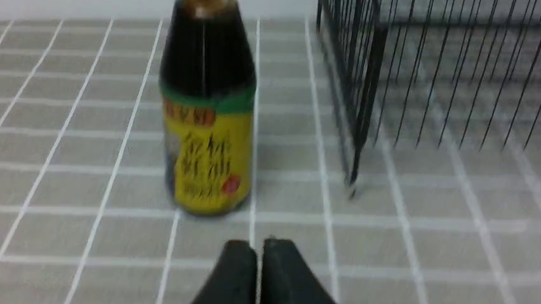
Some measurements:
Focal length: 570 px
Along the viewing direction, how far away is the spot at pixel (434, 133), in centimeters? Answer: 44.6
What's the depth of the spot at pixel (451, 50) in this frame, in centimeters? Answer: 55.8
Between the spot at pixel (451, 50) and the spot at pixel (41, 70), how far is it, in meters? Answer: 0.379
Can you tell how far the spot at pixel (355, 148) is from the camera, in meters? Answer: 0.371
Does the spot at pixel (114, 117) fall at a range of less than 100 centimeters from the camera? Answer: Yes
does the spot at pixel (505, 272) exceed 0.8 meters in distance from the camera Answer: No
